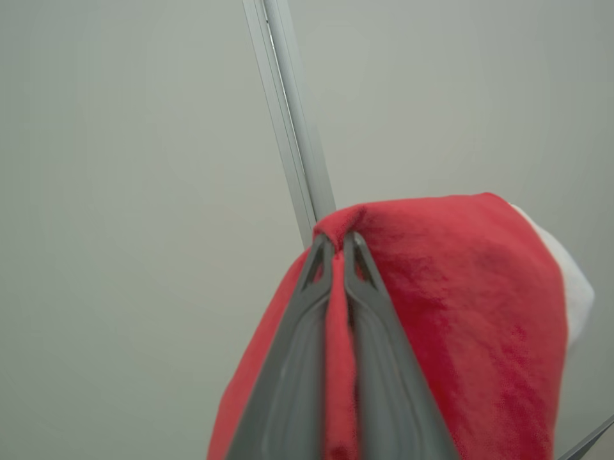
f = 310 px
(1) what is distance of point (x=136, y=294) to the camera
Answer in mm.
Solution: Roughly 440 mm from the viewpoint.
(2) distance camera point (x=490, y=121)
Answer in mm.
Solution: That's 596 mm.
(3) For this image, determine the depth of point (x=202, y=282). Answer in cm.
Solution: I'd say 46.0 cm.
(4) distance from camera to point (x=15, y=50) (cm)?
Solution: Looks like 41.8 cm.
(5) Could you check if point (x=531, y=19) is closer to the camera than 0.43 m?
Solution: no
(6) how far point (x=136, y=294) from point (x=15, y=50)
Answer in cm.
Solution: Around 35.1 cm, point to point.
